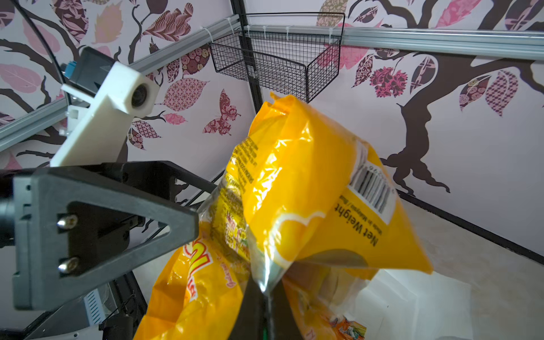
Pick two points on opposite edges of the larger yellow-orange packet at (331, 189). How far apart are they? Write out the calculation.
Real size ~ 7.3 cm
Opposite edges: (243, 214), (386, 175)
Size in pixels = sqrt((386 - 243)**2 + (214 - 175)**2) = 148 px
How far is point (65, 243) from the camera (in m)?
0.105
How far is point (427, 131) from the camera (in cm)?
49.7
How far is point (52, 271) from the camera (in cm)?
10.1
